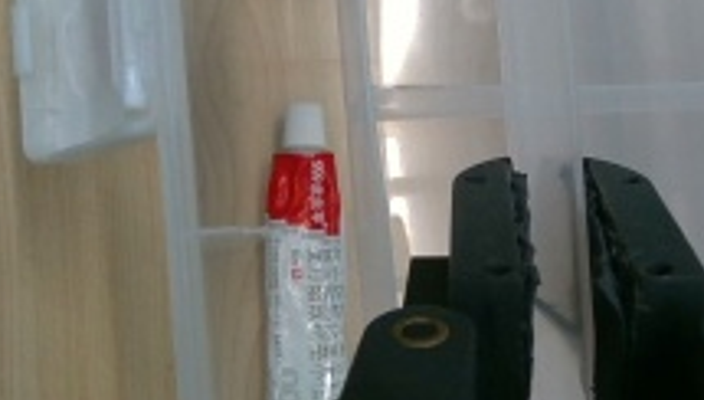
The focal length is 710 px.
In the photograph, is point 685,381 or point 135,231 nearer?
point 685,381

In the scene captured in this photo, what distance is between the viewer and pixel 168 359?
25.9 centimetres

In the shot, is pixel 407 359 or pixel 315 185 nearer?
pixel 407 359

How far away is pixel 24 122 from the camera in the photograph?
20.4 cm

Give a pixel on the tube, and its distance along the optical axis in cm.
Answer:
(302, 273), 25.1 cm

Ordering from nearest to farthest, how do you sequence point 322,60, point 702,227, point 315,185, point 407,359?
point 407,359 < point 702,227 < point 315,185 < point 322,60

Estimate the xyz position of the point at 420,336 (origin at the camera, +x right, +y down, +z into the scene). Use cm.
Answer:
(0.7, 1.4, 7.5)

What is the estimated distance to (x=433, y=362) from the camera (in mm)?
70

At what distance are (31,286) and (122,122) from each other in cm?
10.0

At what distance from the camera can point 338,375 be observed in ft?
0.826

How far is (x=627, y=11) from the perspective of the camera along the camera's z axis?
185mm

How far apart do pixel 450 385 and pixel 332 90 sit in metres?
0.221

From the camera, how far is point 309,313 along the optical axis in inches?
9.87

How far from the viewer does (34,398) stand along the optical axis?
25.0 centimetres

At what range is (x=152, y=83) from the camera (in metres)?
0.170

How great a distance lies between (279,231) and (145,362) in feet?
0.204

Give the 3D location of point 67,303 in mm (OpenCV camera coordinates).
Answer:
(-91, 33, 254)

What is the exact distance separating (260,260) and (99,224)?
54mm
